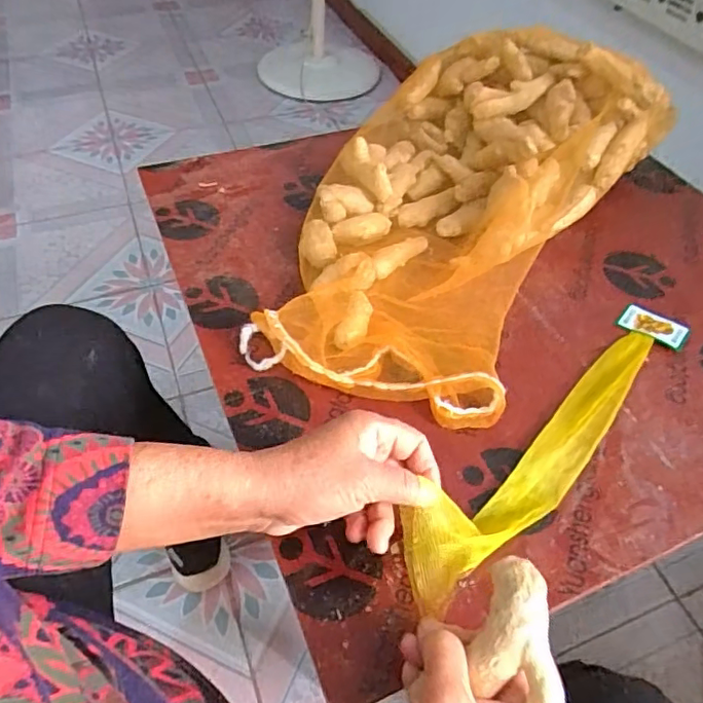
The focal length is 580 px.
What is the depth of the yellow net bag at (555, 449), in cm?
45.9
